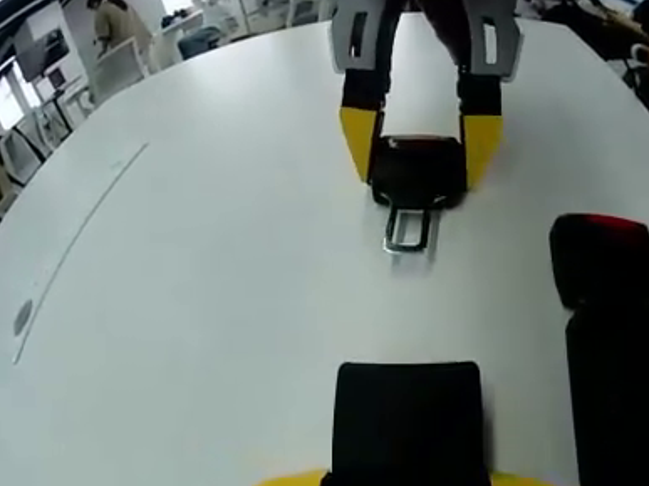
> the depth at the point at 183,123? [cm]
40.3 cm
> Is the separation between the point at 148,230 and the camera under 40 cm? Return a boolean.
True
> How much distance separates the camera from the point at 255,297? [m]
0.194 m
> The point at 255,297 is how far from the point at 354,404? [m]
0.101 m
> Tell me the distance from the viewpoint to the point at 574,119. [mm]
242 mm
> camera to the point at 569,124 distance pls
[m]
0.237 m
